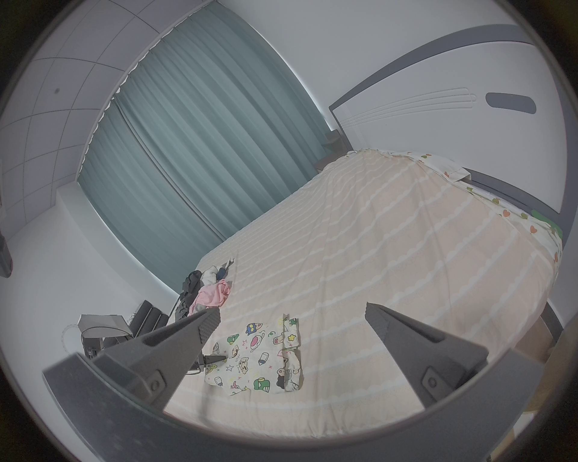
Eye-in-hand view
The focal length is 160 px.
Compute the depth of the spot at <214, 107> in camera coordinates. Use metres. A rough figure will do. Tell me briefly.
Estimated at 1.19 metres.
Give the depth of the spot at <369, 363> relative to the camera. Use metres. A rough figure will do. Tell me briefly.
Around 0.23 metres.
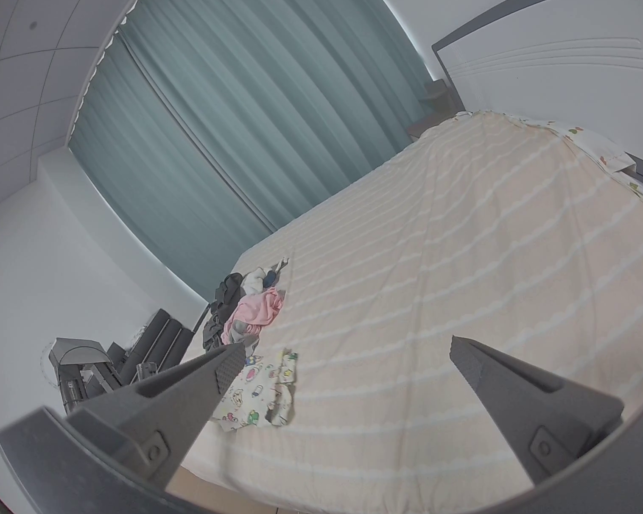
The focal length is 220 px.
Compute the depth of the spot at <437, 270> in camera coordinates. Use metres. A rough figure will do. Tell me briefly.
Estimated at 0.46 metres.
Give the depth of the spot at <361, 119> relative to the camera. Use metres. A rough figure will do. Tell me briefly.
Around 1.35 metres.
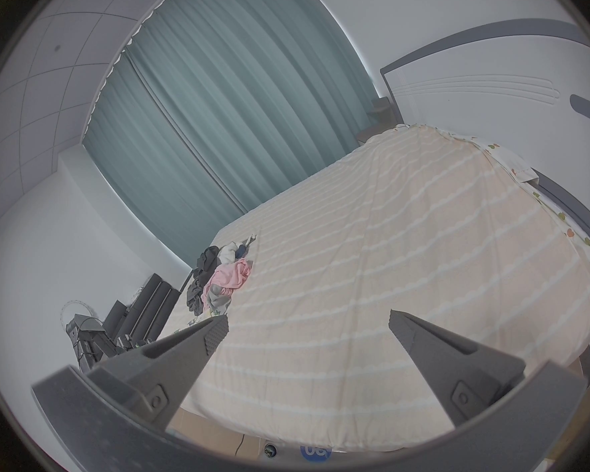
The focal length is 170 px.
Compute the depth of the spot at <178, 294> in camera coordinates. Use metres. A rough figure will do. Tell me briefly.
Estimated at 2.27 metres.
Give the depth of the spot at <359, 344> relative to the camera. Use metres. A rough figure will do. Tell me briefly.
Around 0.32 metres.
